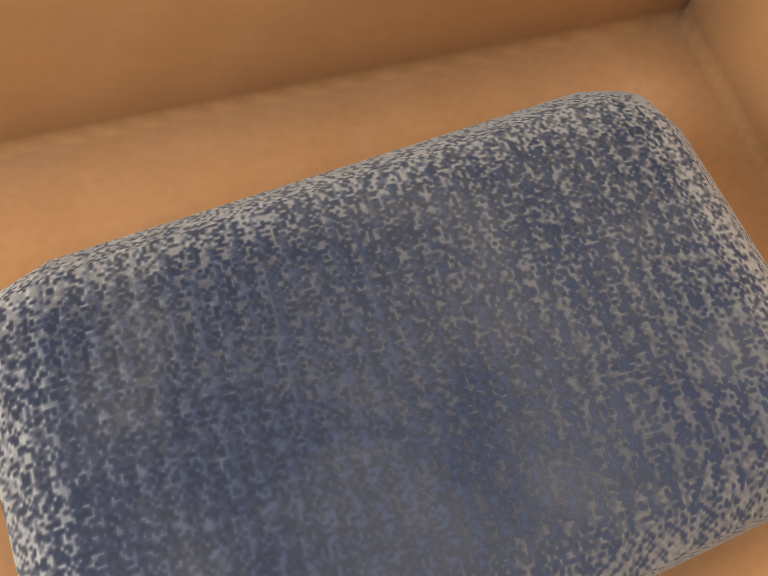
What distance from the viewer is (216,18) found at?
11.46 inches

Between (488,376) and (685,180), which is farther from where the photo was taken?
(685,180)

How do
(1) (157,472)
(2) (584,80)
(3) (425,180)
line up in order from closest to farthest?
(1) (157,472) → (3) (425,180) → (2) (584,80)

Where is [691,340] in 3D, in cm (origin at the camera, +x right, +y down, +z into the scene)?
(9.6, 1.6, 22.8)

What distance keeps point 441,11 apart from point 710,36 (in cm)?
14.3

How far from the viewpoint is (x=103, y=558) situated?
7.63 inches

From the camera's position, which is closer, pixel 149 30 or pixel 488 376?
pixel 488 376

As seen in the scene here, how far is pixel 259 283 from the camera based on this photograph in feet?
0.74

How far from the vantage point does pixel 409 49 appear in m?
0.34

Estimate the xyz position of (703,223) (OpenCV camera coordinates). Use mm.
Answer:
(107, -22, 245)

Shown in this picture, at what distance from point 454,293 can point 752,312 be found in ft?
0.32

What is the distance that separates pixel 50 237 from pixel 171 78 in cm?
8.5

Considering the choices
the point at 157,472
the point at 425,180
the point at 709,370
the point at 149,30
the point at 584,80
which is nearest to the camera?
the point at 157,472

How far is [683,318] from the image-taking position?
23.0 cm

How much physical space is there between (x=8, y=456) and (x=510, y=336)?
15.1 centimetres

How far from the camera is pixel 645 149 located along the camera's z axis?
0.829ft

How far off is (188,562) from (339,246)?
10.1 centimetres

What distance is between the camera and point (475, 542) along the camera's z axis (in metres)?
0.20

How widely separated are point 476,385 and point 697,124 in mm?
216

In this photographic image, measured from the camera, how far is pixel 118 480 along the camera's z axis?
0.658 ft

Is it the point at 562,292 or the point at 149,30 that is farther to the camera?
the point at 149,30

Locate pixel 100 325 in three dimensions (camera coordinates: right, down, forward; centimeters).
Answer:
(-8.4, 1.1, 21.6)

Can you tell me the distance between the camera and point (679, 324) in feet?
0.75
